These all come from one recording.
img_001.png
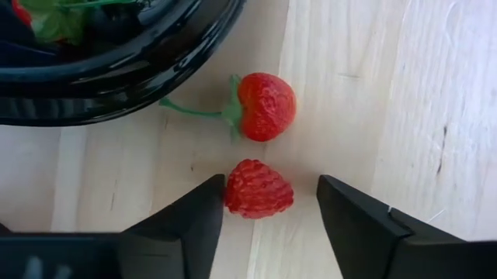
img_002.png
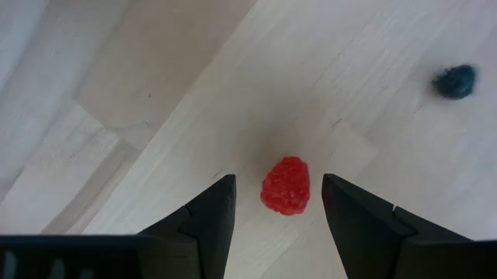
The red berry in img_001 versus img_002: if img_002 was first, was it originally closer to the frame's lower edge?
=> yes
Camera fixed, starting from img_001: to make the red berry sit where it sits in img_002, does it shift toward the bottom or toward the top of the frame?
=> toward the bottom
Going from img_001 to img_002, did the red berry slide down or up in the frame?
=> down
